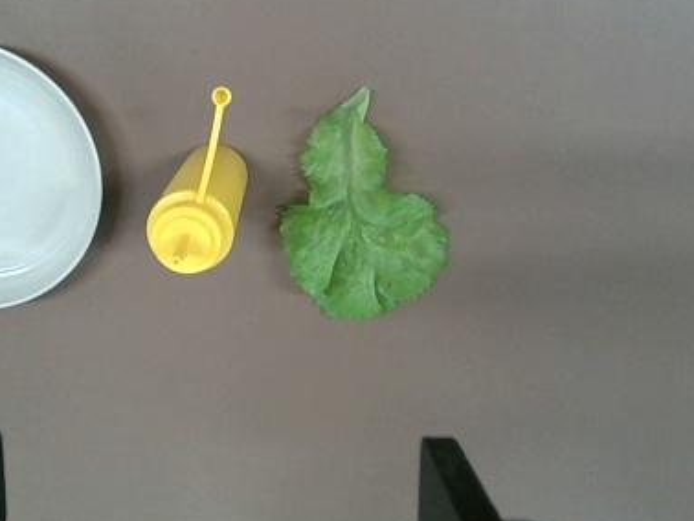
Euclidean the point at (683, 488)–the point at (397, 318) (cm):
28.8
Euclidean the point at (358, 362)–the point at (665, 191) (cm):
26.1
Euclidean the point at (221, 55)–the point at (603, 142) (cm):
28.1
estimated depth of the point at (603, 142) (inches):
20.8
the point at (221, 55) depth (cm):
48.2
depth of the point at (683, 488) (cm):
63.9
